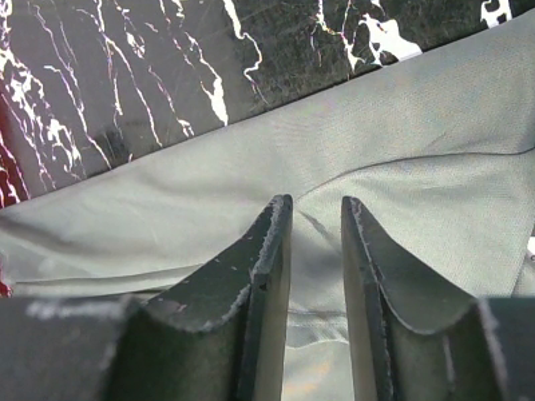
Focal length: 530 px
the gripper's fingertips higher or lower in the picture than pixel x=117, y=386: higher
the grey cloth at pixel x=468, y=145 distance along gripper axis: 7 cm
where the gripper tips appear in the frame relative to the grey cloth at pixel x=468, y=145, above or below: below
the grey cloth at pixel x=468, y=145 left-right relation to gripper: right
